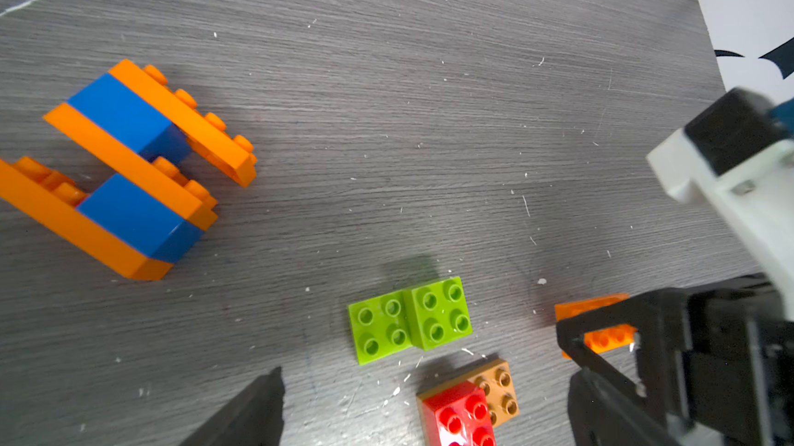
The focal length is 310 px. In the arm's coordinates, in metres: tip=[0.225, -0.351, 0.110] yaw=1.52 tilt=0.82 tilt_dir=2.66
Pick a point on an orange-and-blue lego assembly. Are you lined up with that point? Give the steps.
Orange-and-blue lego assembly: at (137, 223)
Spot straight below the gripper: (357, 355)
Offset right in the image: about -0.099 m
Offset up in the image: about 0.056 m
Image right, in the arm's axes = (cos(yaw), sin(yaw)) = (cos(1.52), sin(1.52)) = (0.051, 0.999)
Image up, in the arm's axes = (-sin(yaw), cos(yaw)) = (-0.999, 0.051)
Move = offset right * image right + offset up * image up = -0.099 * (0.051, 0.999) + 0.056 * (-0.999, 0.051) = (-0.061, -0.096) m
Goal = tip + move = (0.225, -0.351) + (-0.061, -0.096) = (0.164, -0.447) m
Distance to move = sqrt((-0.061)^2 + (-0.096)^2) = 0.114 m
Lined up (within 0.02 m)? 0.114 >= 0.02, so no
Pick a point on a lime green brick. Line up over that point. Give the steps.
Lime green brick: at (377, 316)
Spot straight below the gripper: (357, 355)
Offset right in the image: about 0.010 m
Offset up in the image: about 0.020 m
Image right, in the arm's axes = (cos(yaw), sin(yaw)) = (cos(1.52), sin(1.52)) = (0.051, 0.999)
Image up, in the arm's axes = (-sin(yaw), cos(yaw)) = (-0.999, 0.051)
Move = offset right * image right + offset up * image up = 0.010 * (0.051, 0.999) + 0.020 * (-0.999, 0.051) = (-0.019, 0.011) m
Goal = tip + move = (0.225, -0.351) + (-0.019, 0.011) = (0.206, -0.340) m
Distance to move = sqrt((-0.019)^2 + 0.011^2) = 0.022 m
Already lined up (within 0.02 m)? 0.022 >= 0.02, so no
